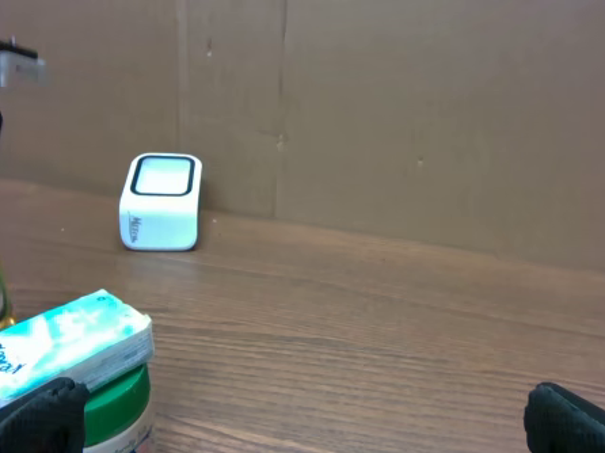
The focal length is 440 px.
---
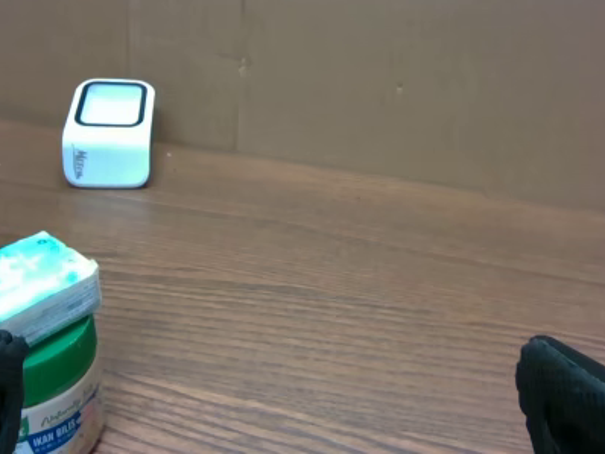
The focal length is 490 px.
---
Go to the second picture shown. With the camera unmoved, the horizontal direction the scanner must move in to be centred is right.
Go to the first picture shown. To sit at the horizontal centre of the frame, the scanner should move right.
